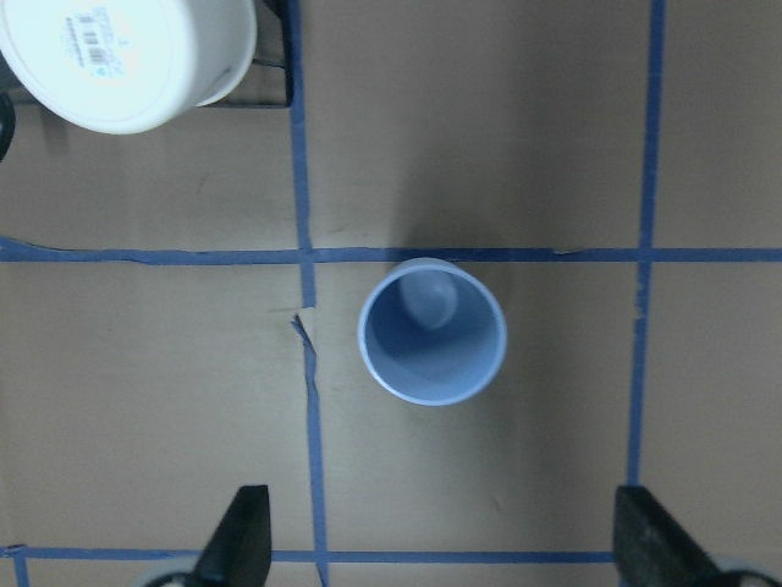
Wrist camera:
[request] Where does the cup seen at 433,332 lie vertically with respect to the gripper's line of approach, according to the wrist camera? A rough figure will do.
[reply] 8 millimeters up in the wrist view.
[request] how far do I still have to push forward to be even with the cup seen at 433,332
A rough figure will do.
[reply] Looks like 231 millimeters.
